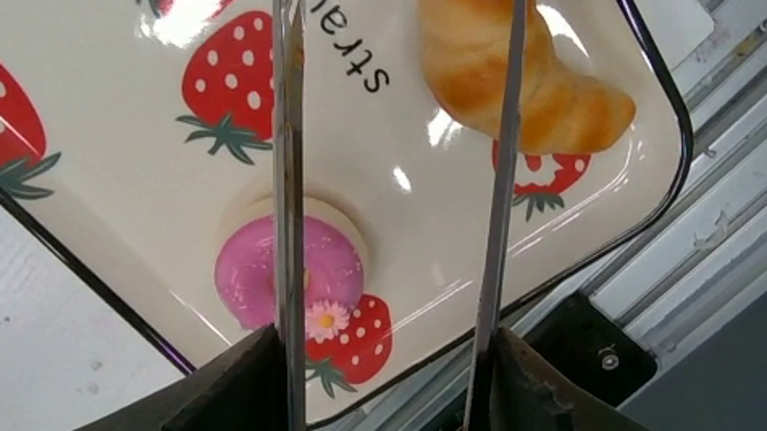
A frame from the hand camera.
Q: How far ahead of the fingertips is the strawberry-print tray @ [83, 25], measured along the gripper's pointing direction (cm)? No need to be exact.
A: Approximately 16 centimetres.
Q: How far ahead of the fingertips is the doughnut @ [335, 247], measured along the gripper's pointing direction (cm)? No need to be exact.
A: Approximately 10 centimetres.
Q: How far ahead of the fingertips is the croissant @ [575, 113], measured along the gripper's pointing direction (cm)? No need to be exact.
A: Approximately 13 centimetres.
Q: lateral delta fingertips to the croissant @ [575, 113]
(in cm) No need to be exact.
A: 7 centimetres to the right, more or less.
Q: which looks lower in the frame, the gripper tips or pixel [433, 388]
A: Pixel [433, 388] is lower in the frame.
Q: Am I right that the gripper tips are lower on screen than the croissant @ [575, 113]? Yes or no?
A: Yes.
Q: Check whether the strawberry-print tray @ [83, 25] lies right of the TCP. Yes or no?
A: no
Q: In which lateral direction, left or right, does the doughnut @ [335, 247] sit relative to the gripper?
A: Pretty sure it's left.
